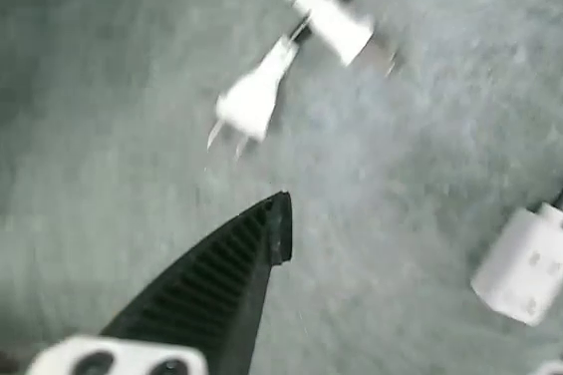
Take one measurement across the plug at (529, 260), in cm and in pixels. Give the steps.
Real size: about 5.8 cm
Edges: (499, 312), (560, 210)
Apparent size = sqrt((560 - 499)^2 + (312 - 210)^2) = 119 px
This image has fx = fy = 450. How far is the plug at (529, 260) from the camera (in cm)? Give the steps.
Depth = focal length * real size / apparent size = 450 * 5.8 / 119 = 21.9 cm
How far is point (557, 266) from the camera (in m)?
0.217
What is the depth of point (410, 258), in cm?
23.4
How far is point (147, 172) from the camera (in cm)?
20.9
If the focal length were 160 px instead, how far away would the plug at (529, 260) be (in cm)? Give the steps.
Depth = focal length * real size / apparent size = 160 * 5.8 / 119 = 7.8 cm
